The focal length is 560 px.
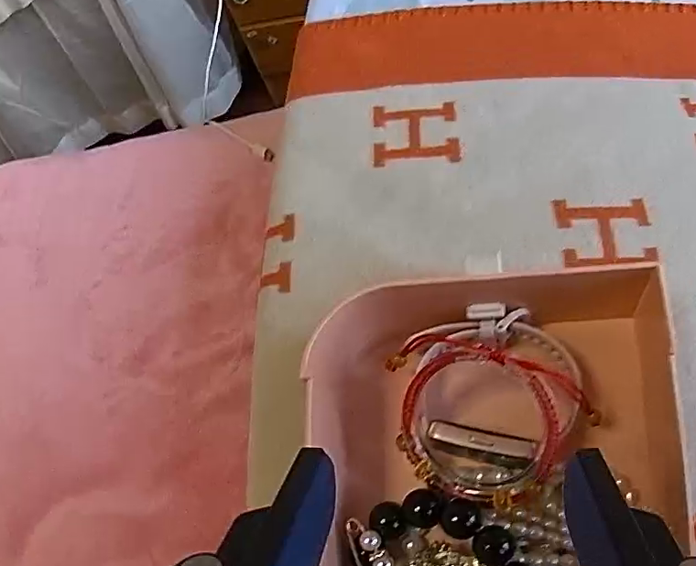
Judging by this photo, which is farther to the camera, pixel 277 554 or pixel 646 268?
pixel 646 268

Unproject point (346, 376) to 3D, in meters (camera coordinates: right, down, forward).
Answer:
(-0.001, 0.036, 0.218)

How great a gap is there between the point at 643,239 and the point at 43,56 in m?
1.259

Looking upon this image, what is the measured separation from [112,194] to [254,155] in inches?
6.35

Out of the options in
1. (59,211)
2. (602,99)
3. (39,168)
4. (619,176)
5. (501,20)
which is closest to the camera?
(619,176)

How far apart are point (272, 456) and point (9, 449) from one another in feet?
1.208

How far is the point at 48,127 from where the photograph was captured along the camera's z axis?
1.228m

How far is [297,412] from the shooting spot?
24.5 cm

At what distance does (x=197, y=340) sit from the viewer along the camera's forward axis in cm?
43.3

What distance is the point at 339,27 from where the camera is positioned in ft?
1.167

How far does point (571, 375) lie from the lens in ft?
0.661

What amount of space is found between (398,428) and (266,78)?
3.830ft

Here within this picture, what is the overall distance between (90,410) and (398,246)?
323 mm

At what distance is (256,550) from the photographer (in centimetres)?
8.6

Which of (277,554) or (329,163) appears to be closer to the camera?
(277,554)

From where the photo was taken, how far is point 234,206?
0.481m

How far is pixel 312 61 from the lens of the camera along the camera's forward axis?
0.345 m

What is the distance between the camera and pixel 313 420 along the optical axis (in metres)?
0.194

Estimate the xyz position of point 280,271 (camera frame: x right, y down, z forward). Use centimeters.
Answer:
(-3.3, -0.6, 27.9)

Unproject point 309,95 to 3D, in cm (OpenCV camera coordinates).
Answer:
(-2.6, -11.4, 33.1)

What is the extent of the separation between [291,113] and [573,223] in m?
0.177

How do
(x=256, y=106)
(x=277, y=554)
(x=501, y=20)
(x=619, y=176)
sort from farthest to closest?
(x=256, y=106), (x=501, y=20), (x=619, y=176), (x=277, y=554)

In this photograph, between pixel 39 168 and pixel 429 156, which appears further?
pixel 39 168
